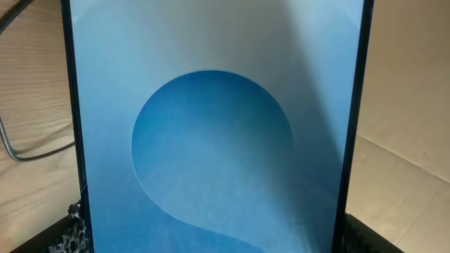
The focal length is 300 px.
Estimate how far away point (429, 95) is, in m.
0.700
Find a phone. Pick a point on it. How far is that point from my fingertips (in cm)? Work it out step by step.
Where the fingertips would meet: pixel (211, 230), depth ≈ 9.5 cm
Phone: pixel (217, 39), depth ≈ 7.7 cm
Forward = object depth − fingertip depth = 7.7 − 9.5 = -1.8 cm
Right of the fingertips ≈ 0.2 cm
Down from the fingertips ≈ -5.5 cm
Total distance = √(forward² + right² + down²) = √((-1.8)² + 0.2² + (-5.5)²) = 5.8 cm
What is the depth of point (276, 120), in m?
0.081
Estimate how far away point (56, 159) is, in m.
0.385
